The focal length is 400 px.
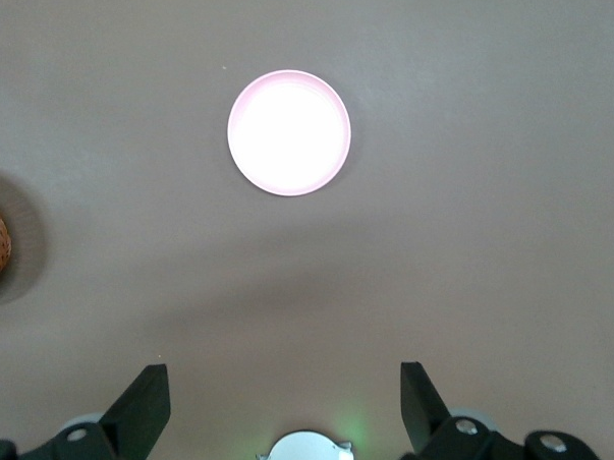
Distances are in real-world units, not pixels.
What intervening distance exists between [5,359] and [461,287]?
86.4cm

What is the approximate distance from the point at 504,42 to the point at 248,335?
2.168ft

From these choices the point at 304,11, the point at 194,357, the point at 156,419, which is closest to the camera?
the point at 156,419

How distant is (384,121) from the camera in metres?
0.649

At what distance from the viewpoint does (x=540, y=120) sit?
0.641 m

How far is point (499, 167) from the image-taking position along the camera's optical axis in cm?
65.8

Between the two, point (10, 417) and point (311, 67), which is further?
point (10, 417)

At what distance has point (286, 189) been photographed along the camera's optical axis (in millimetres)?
657

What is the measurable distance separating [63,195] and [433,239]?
2.134 feet

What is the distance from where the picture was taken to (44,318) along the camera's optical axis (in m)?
0.734

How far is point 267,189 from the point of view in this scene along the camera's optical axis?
25.74 inches

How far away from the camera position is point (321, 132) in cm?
64.0

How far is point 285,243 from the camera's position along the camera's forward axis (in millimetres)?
693

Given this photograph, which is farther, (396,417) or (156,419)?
(396,417)

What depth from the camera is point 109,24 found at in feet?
2.070

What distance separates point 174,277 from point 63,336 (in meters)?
0.249

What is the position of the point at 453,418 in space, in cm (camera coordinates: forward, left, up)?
(11.0, -4.1, -5.3)

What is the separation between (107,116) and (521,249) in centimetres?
74.8

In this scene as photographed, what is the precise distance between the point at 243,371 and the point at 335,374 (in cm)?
17.2

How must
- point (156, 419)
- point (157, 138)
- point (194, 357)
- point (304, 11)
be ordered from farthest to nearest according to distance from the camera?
point (194, 357) > point (157, 138) > point (304, 11) > point (156, 419)

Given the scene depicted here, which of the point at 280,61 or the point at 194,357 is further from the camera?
the point at 194,357

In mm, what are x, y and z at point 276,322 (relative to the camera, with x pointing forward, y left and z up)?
(722, 56, -168)

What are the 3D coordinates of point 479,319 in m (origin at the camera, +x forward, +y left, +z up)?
(0.711, -0.313, -0.162)
